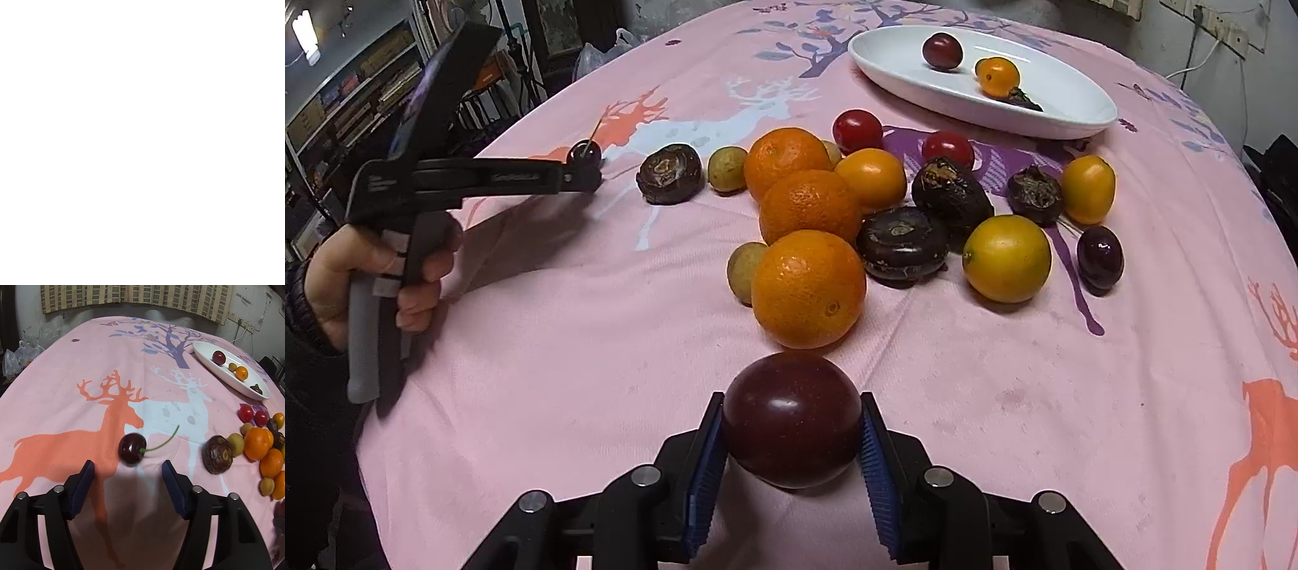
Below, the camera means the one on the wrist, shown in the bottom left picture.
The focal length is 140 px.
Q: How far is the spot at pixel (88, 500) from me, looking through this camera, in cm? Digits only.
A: 10
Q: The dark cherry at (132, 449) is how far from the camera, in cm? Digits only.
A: 11
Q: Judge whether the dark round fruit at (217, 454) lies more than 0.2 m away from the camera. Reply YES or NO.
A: NO
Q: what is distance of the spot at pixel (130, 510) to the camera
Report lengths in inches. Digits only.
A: 4
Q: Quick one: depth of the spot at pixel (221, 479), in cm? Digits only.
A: 13
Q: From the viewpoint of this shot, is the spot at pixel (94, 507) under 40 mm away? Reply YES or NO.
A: NO
